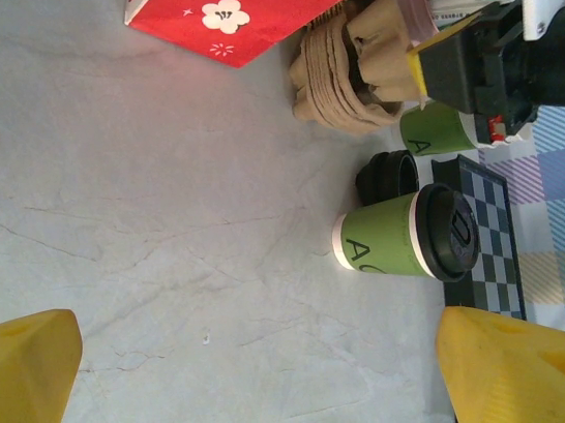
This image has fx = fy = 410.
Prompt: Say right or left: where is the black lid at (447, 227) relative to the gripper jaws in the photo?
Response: right

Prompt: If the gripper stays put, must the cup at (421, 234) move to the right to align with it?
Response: no

